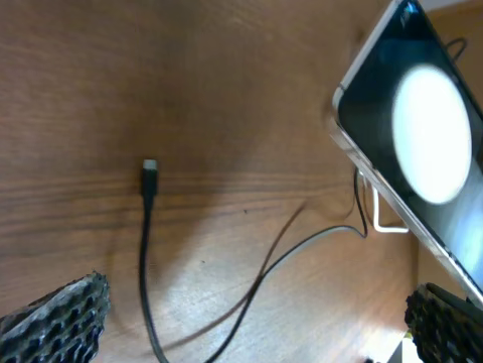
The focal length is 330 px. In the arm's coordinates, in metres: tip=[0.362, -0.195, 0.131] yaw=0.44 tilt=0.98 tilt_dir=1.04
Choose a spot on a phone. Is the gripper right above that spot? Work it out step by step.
Phone: at (412, 132)
Spot straight below the gripper: (64, 243)
Gap right in the image ≈ 0.056 m
Gap up in the image ≈ 0.054 m
Image right, in the arm's axes = (cos(yaw), sin(yaw)) = (cos(0.44), sin(0.44)) = (0.905, 0.426)
Image up, in the arm's axes = (-sin(yaw), cos(yaw)) = (-0.426, 0.905)
Move = gap right × image right + gap up × image up = 0.056 × (0.905, 0.426) + 0.054 × (-0.426, 0.905) = (0.028, 0.073) m
New position = tip + move = (0.362, -0.195) + (0.028, 0.073) = (0.390, -0.122) m
Length of the move = √(0.028² + 0.073²) = 0.078 m
Lined up (within 0.02 m)? 0.078 ≥ 0.02, so no
